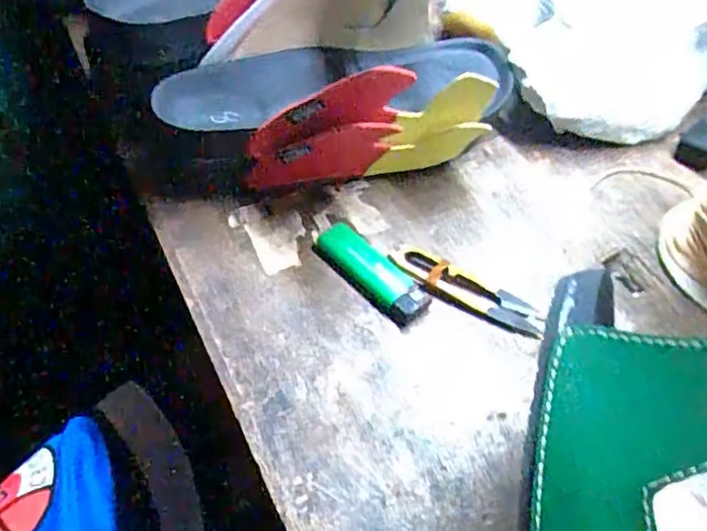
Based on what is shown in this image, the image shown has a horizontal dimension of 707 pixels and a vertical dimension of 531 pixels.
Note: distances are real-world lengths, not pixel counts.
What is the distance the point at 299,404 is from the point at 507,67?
289mm

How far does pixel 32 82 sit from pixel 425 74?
41.9 centimetres

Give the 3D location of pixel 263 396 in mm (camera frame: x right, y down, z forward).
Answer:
(-48, 70, 338)

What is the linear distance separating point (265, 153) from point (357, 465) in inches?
7.72

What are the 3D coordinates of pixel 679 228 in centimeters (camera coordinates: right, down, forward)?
(20.9, -2.4, 40.5)

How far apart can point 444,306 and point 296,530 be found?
151mm

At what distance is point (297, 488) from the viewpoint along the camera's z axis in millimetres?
306

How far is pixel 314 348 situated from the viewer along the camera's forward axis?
358 millimetres

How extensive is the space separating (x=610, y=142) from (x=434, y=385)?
23.6 centimetres

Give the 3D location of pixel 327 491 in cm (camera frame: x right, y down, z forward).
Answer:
(-1.3, 10.9, 30.6)

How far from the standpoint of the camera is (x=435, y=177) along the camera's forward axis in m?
0.444

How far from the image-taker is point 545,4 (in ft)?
1.634

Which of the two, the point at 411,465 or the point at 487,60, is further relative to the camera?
the point at 487,60

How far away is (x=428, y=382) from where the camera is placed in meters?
0.346

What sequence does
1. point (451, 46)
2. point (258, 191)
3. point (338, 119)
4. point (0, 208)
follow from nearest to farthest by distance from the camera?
1. point (338, 119)
2. point (258, 191)
3. point (451, 46)
4. point (0, 208)

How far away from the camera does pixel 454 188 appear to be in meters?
0.437

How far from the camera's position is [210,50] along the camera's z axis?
0.425 meters

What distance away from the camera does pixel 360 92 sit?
0.354m

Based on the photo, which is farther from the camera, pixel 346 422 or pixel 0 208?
pixel 0 208

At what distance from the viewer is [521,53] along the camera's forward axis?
0.519m

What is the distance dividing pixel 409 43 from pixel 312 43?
75 millimetres

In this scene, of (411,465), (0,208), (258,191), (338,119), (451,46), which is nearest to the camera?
(411,465)

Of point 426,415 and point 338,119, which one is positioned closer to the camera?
point 426,415
